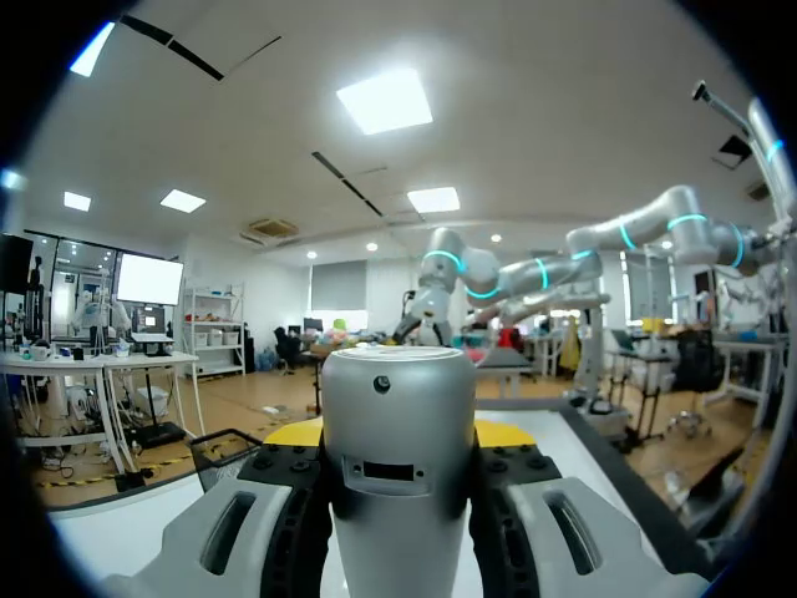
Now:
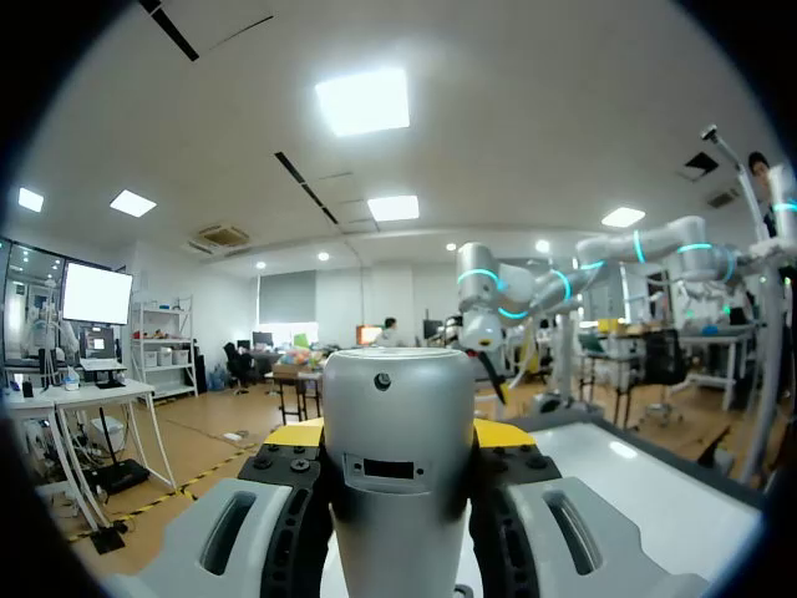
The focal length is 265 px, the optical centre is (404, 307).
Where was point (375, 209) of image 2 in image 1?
[416, 202]
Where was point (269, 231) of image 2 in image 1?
[317, 223]
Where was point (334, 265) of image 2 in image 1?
[383, 256]
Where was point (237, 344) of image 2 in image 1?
[288, 329]
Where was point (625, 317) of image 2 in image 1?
[672, 317]
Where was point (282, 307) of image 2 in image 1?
[333, 294]
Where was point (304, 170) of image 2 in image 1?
[341, 166]
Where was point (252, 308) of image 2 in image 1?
[304, 295]
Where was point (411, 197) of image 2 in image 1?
[449, 189]
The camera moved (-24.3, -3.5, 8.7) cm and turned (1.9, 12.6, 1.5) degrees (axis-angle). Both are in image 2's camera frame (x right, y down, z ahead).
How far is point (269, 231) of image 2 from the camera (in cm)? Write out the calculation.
Same point in image 1: (317, 223)
Lens distortion: too large to triangulate
Estimated depth ≈ 349.0 cm
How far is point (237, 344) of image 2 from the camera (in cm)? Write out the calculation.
Same point in image 1: (288, 329)
Lens distortion: too large to triangulate
Estimated depth ≈ 489.1 cm
